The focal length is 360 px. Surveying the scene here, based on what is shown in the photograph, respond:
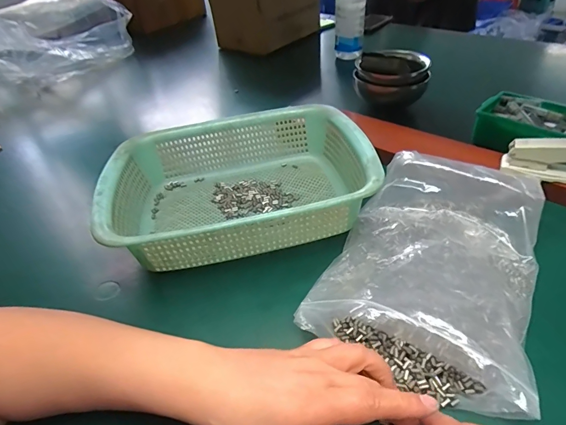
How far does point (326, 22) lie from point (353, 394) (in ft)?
3.79

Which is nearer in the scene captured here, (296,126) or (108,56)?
(296,126)

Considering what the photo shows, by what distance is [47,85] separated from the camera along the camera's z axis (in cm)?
91.5

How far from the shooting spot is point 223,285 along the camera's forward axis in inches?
15.23

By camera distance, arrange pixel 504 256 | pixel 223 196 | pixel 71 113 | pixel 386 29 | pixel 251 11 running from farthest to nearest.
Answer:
pixel 386 29, pixel 71 113, pixel 251 11, pixel 223 196, pixel 504 256

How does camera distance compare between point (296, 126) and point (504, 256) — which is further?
point (296, 126)

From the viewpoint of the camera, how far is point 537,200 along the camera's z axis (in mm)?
370

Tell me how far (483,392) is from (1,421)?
0.36 m

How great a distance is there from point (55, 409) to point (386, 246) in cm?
31.5

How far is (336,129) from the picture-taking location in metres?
0.48

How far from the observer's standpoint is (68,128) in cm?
107.1

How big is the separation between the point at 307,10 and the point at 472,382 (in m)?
1.00

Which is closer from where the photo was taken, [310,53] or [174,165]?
[174,165]

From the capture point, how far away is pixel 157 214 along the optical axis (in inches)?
18.69

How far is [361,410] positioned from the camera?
0.732ft

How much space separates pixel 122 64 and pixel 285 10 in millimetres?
470

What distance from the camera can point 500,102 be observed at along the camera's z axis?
55.8cm

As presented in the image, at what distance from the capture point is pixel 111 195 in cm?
40.8

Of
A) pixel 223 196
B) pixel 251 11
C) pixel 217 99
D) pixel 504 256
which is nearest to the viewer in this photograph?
pixel 504 256

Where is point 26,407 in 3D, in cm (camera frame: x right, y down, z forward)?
(-18.1, 13.8, 26.4)

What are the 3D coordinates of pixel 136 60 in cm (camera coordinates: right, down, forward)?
(-41.6, -43.1, 104.8)

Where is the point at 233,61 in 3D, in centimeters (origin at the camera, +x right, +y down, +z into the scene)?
(-15.0, -45.5, 110.4)

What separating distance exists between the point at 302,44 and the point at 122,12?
1.603 feet
